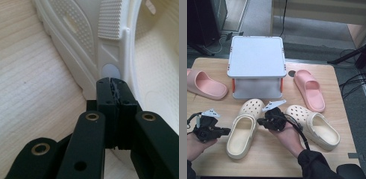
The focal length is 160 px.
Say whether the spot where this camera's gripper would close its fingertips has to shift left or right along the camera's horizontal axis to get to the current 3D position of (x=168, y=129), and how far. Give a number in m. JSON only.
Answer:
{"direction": "right", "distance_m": 0.019}

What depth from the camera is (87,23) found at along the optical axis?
0.349 feet

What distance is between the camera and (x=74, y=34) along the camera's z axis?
0.123 m

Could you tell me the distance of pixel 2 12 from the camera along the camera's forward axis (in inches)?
6.08

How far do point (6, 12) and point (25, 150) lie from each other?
0.481 ft

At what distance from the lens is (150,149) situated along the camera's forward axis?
60 mm

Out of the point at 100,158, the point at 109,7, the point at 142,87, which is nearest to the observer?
the point at 100,158

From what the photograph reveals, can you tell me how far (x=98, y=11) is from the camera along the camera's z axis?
0.318 ft

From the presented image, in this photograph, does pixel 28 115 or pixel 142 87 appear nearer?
pixel 28 115

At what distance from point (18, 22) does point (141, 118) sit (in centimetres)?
14.6

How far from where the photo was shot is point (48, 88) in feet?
0.483

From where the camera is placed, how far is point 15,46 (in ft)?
0.489

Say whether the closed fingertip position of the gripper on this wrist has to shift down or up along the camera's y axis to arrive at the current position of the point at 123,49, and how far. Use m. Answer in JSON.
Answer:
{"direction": "up", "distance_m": 0.025}

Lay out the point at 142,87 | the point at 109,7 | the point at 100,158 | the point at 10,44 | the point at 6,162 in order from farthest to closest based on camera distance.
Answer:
the point at 142,87 → the point at 10,44 → the point at 6,162 → the point at 109,7 → the point at 100,158

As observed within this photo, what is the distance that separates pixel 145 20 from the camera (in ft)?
0.583

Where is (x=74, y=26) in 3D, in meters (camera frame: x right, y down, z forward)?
(-0.011, -0.046, 0.120)

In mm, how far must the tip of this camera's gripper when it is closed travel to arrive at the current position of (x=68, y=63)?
59

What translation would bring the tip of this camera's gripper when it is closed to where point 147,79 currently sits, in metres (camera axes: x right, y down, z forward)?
(0.050, -0.013, 0.063)

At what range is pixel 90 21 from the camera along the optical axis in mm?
103

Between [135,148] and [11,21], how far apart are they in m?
0.154

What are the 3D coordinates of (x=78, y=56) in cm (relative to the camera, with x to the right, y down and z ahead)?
(-0.9, -2.6, 13.0)

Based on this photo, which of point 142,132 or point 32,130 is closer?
point 142,132

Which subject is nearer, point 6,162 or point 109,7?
point 109,7

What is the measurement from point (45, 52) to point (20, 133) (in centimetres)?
7.5

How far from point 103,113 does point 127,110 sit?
0.039ft

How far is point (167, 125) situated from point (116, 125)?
0.082 feet

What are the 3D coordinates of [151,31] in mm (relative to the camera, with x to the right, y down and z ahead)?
(69, -64, 178)
